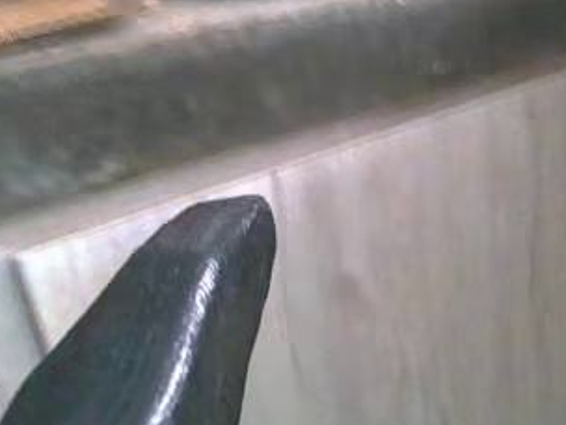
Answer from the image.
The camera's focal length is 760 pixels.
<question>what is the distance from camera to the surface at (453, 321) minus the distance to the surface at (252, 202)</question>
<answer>47.5 centimeters.</answer>
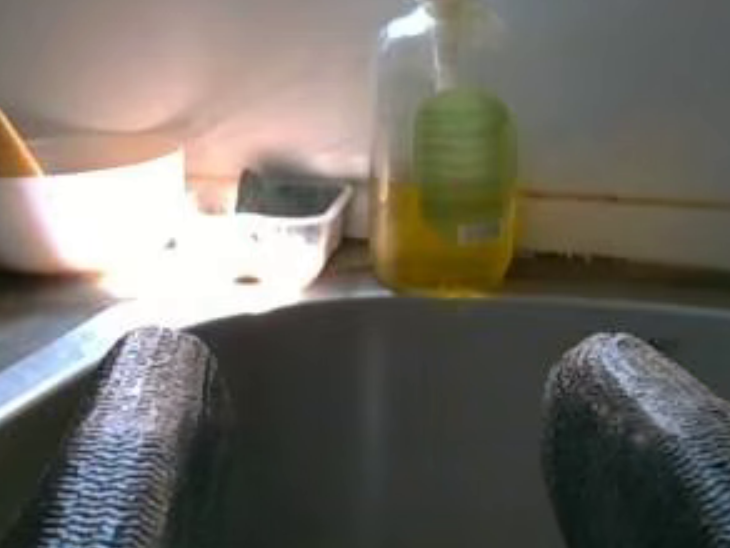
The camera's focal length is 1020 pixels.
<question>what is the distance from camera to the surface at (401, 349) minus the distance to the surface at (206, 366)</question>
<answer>39.4 centimeters.</answer>
